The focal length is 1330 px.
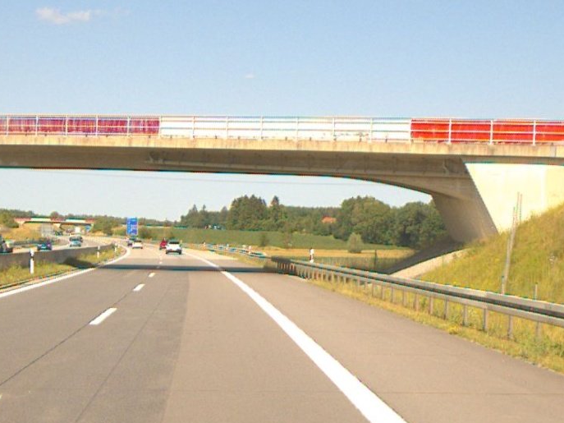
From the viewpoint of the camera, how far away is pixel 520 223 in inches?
2161

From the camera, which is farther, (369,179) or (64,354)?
(369,179)

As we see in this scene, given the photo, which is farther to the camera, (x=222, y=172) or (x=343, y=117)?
(x=222, y=172)

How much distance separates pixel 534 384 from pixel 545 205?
4368 centimetres

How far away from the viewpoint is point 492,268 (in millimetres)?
50337

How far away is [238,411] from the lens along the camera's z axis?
39.8 ft

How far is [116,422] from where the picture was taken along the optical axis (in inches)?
445

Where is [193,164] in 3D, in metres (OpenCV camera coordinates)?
(-4.58, -2.30, 68.05)

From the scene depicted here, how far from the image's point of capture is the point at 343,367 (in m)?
16.9

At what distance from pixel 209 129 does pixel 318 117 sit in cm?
599

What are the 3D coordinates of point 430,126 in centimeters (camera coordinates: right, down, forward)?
(671, -369, 6037)

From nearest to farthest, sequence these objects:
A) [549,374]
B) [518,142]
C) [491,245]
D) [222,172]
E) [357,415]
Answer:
[357,415], [549,374], [491,245], [518,142], [222,172]

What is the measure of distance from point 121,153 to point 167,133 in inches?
179

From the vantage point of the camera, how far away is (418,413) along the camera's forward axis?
12.2 metres

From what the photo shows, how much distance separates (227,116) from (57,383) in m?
51.5

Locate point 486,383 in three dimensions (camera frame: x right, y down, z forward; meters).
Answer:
(2.29, 1.84, 14.94)

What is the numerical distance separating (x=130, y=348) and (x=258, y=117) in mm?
46213

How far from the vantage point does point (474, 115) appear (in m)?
58.9

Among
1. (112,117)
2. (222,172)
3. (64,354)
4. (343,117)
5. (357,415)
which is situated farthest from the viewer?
(222,172)

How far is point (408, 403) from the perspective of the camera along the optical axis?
13.0 metres

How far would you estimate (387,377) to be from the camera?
1543 cm

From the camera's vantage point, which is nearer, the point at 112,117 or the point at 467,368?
the point at 467,368

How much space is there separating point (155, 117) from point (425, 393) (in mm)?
54607
